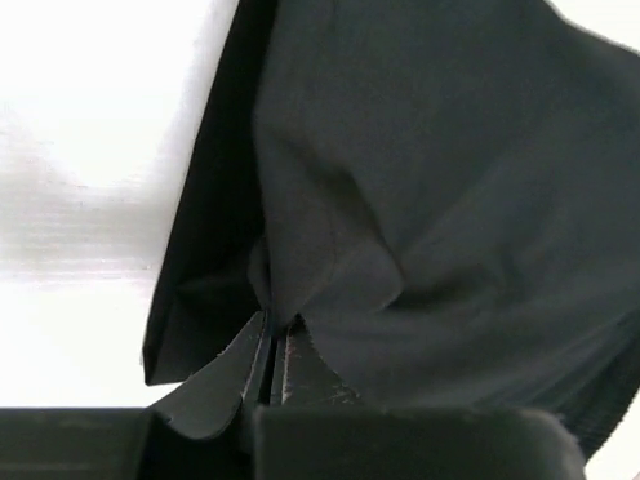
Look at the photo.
hey which is further back, the spot at pixel column 634, row 40 or the spot at pixel column 230, row 398
1. the spot at pixel column 230, row 398
2. the spot at pixel column 634, row 40
2. the spot at pixel column 634, row 40
Distance, the spot at pixel column 230, row 398 to the spot at pixel column 284, row 474?
1. 27 millimetres
2. 55 millimetres
2. 55 millimetres
between the spot at pixel column 110, row 298 and the spot at pixel column 284, row 474 which is further from camera
1. the spot at pixel column 110, row 298
2. the spot at pixel column 284, row 474
1. the spot at pixel column 110, row 298
How far away does the spot at pixel column 0, row 70 sit from the point where this was shot?
1. 26 millimetres
2. 138 millimetres
3. 46 millimetres
4. 79 millimetres
2. 138 millimetres
Along the viewing direction, how far away is the spot at pixel column 76, row 376?
1. 202 millimetres
2. 120 millimetres
1. 202 millimetres
Would the spot at pixel column 223, row 306 be more than 150 millimetres from the camera in this shot?
1. Yes
2. No
1. Yes
distance from the spot at pixel column 110, row 298 to the spot at pixel column 223, row 306?
1. 45 millimetres
2. 27 millimetres
3. 74 millimetres
1. 45 millimetres
